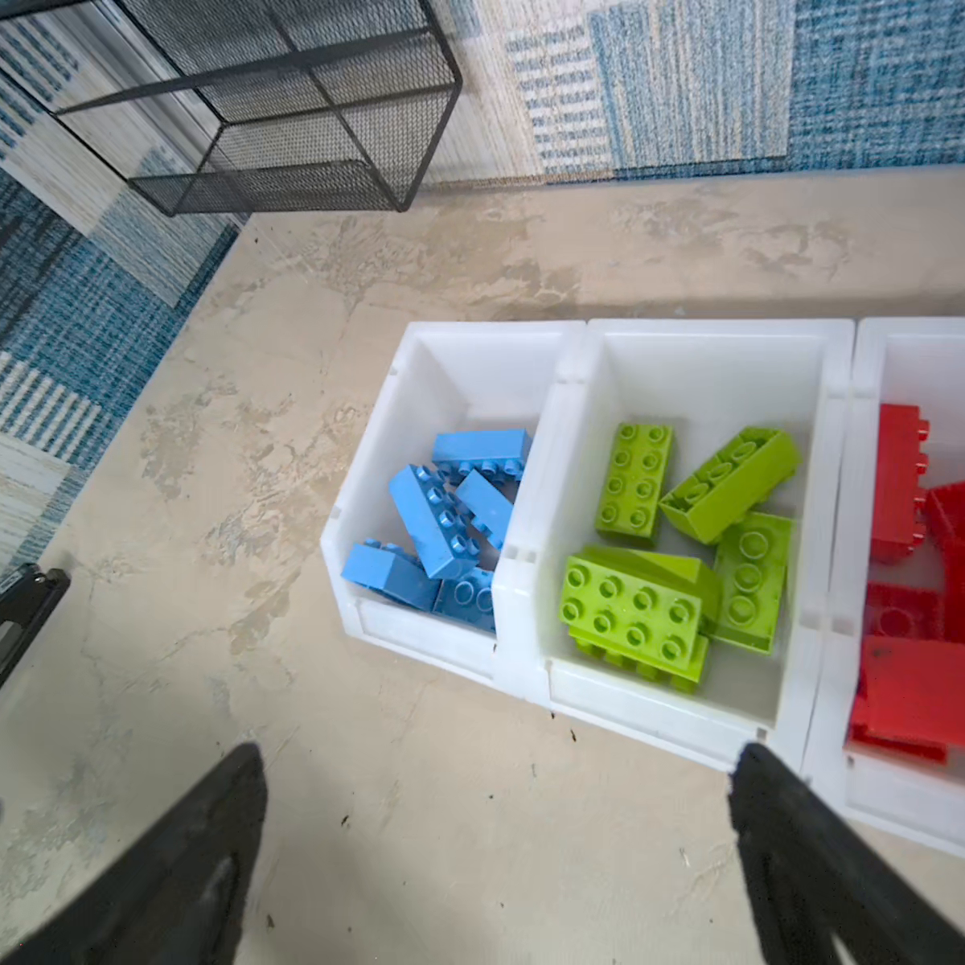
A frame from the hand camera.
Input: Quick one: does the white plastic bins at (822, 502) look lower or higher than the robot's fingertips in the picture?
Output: In the picture, the white plastic bins at (822, 502) appears higher than the robot's fingertips.
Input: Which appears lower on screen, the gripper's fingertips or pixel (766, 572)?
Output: The gripper's fingertips are lower in the photo.
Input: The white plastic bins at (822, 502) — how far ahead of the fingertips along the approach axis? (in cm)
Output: Close to 11.8 cm.
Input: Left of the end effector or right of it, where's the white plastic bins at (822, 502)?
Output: Right for the white plastic bins at (822, 502).
